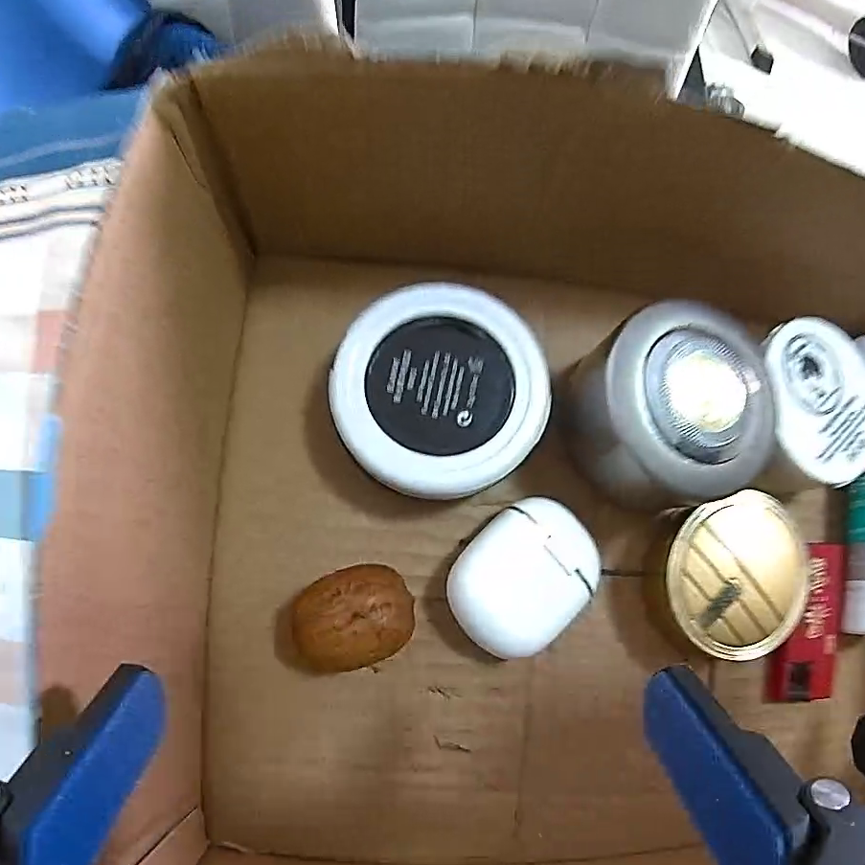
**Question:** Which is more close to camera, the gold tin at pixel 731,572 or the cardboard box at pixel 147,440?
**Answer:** cardboard box

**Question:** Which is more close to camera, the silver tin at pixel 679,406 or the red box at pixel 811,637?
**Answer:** silver tin

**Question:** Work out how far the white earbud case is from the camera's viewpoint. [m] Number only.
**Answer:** 0.184

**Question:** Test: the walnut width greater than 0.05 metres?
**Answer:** no

